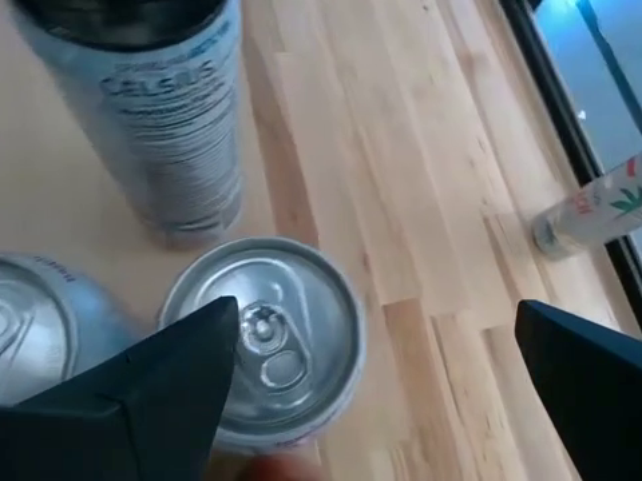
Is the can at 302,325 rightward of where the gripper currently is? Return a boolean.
False
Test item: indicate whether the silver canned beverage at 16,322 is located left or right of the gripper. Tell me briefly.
Easy: left.
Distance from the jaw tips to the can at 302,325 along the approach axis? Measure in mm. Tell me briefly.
Close to 9 millimeters.
